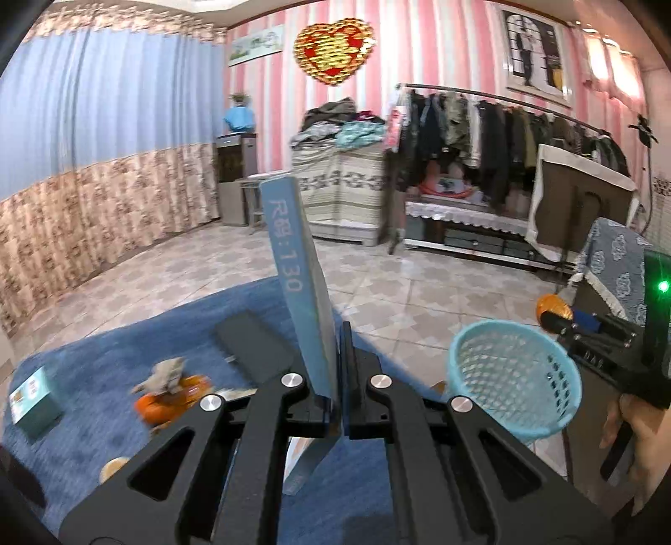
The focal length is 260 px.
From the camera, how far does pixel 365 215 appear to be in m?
2.02

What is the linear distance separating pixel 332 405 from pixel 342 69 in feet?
8.88

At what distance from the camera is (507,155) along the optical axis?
1.38 metres

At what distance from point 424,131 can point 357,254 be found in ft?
3.44

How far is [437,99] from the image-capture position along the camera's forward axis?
1.50m

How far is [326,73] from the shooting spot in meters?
2.03

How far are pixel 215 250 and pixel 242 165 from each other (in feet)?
3.28

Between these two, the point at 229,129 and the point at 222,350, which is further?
the point at 229,129

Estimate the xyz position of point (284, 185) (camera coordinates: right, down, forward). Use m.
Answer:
(-0.013, -0.020, 0.061)

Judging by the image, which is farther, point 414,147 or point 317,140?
point 317,140

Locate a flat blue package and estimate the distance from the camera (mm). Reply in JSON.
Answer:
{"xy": [300, 268], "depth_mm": 66}

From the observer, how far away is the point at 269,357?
0.33m

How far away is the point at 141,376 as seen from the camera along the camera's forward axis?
27.4 cm

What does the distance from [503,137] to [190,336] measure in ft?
6.56

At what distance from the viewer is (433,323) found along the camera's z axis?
47.19 inches

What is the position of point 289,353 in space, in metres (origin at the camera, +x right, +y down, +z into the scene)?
(-0.063, 0.118, 0.335)

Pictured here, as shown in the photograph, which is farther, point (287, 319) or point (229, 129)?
point (229, 129)

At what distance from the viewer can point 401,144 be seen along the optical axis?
1.66 metres
